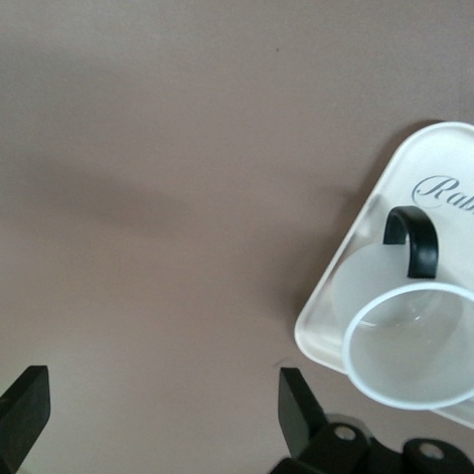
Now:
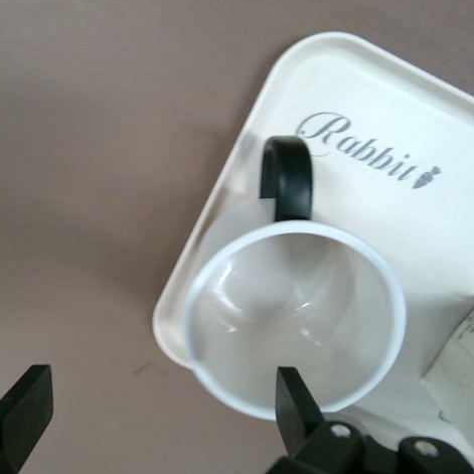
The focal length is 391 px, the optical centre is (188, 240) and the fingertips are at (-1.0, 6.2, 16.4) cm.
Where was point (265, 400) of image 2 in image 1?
[398, 394]
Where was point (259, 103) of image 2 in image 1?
[385, 174]
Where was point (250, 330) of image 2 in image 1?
[373, 338]
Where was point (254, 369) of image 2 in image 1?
[385, 370]
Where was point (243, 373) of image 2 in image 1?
[379, 374]
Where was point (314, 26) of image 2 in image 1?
[435, 112]
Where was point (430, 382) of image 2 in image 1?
out of view
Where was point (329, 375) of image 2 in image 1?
[443, 378]
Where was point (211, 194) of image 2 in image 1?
[344, 240]
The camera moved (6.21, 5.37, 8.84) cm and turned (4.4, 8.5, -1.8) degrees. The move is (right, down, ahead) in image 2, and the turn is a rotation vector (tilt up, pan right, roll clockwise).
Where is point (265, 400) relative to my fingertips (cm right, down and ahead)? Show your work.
In image 1: (398, 394)
Lens distortion: small
Corrected for the turn = (398, 394) rotated by (-4.4, -8.5, 1.8) degrees = (329, 424)
Parallax in x = 329 − 265 = 64 px
Pixels from centre = 329 − 188 = 141 px
Depth = (focal length × move right − pixels from centre × move ahead) ÷ parallax = (391 × 6.21 − 141 × 8.84) ÷ 64 = (2428.11 − 1246.44) ÷ 64 = 1181.67 ÷ 64 = 18.5 cm
Right of the camera = (x − centre x) × depth ÷ focal length = (265 − 188) × 18.5 ÷ 391 = 3.6 cm
Down from the camera = (y − centre y) × depth ÷ focal length = (400 − 240) × 18.5 ÷ 391 = 7.6 cm
From the fingertips = (right, down, depth) − fingertips = (3.6, 7.6, 18.5) − (-1.0, 6.2, 16.4) = (4.6, 1.4, 2.1) cm
Between the fingers? no
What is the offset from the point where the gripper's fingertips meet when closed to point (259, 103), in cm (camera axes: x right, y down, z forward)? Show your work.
In image 1: (385, 174)
Lens distortion: small
Corrected for the turn = (385, 174) rotated by (-4.4, -8.5, 1.8) degrees = (317, 212)
Parallax in y = 212 − 103 = 109 px
Pixels from centre = 212 − 240 = -28 px
Depth = (focal length × move down − pixels from centre × move ahead) ÷ parallax = (391 × 5.37 − (-28) × 8.84) ÷ 109 = (2099.67 − (-247.52)) ÷ 109 = 2347.19 ÷ 109 = 21.5 cm
Right of the camera = (x − centre x) × depth ÷ focal length = (259 − 188) × 21.5 ÷ 391 = 3.9 cm
Down from the camera = (y − centre y) × depth ÷ focal length = (103 − 240) × 21.5 ÷ 391 = -7.5 cm
From the fingertips = (right, down, depth) − fingertips = (3.9, -7.5, 21.5) − (-1.0, 6.2, 16.4) = (4.9, -13.7, 5.1) cm
Between the fingers? no
